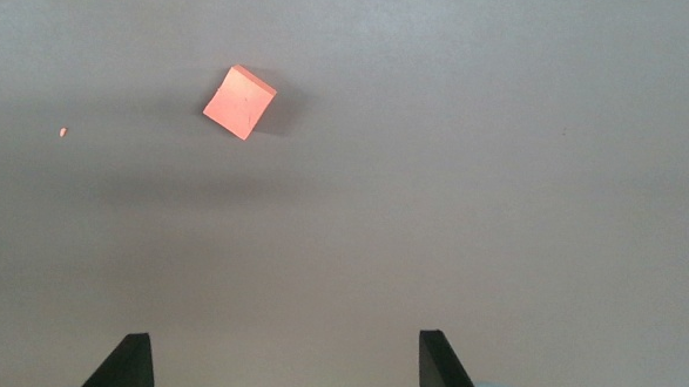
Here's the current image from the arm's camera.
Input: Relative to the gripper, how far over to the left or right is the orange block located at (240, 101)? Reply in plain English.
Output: Probably 74 mm left.
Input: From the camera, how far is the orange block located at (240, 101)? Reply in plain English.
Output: 525 mm or so.
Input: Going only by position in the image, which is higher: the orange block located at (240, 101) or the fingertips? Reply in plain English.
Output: In the image, the orange block located at (240, 101) appears higher than the fingertips.
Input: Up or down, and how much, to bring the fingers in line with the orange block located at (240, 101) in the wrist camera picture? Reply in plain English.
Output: Roughly 100 mm up.
